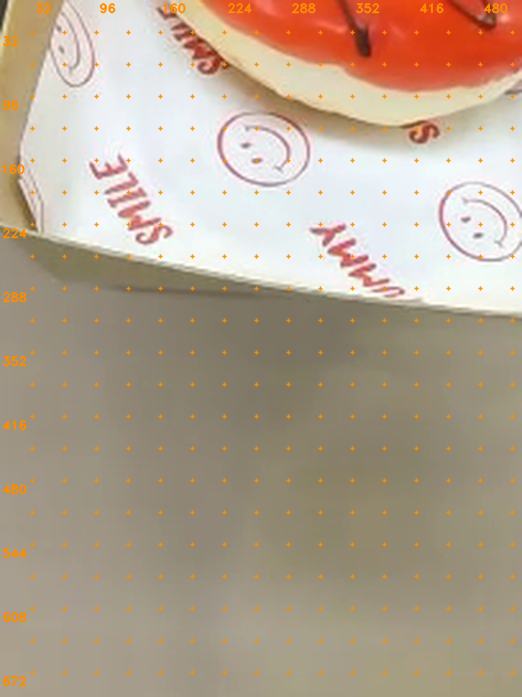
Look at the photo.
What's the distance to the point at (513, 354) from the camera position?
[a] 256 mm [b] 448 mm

[b]

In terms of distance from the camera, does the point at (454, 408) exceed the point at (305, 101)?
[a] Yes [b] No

[a]

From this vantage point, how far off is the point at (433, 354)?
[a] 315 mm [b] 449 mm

[b]

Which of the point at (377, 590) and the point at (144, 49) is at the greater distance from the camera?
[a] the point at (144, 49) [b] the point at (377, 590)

[b]

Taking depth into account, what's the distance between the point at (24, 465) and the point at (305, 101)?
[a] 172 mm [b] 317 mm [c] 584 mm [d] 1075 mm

[b]

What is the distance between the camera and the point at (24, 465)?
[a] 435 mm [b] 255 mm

[a]

